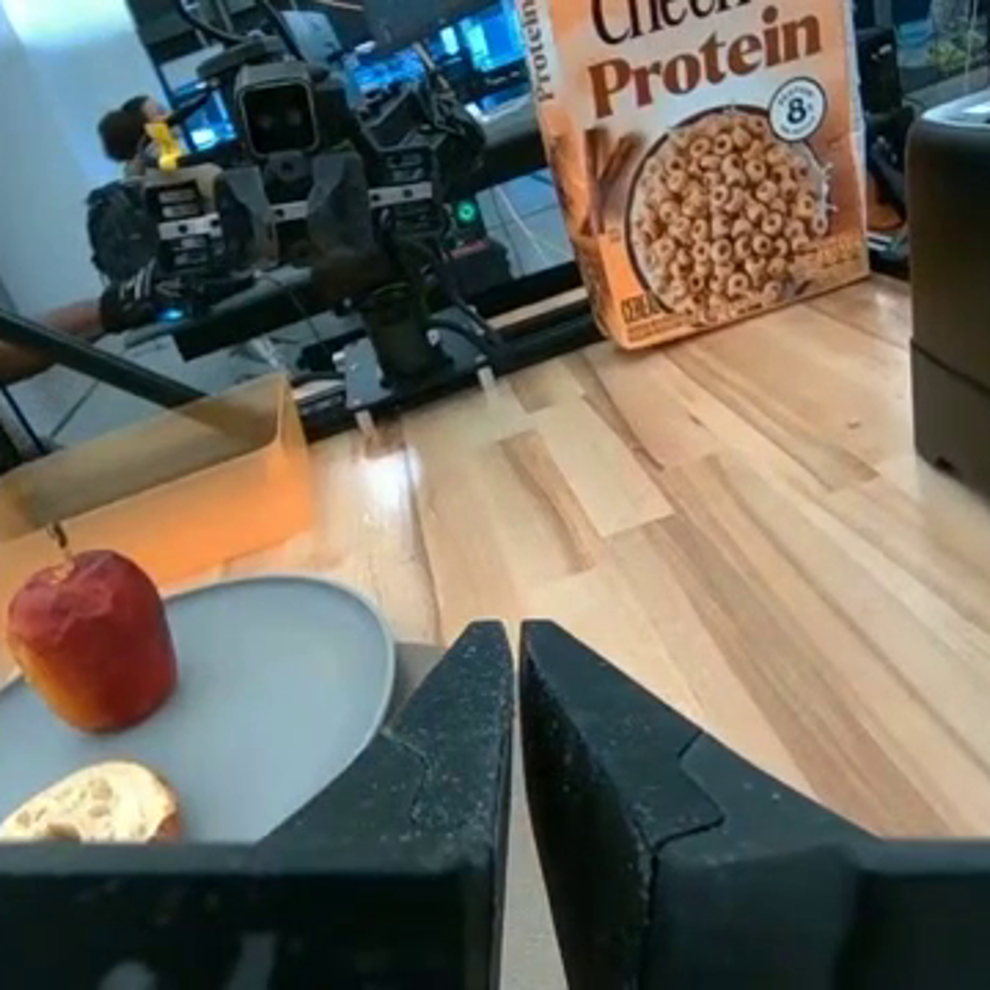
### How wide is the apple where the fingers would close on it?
About 7.1 cm

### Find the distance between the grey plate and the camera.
About 41.7 cm

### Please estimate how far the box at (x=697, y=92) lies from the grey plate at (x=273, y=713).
About 51.1 cm

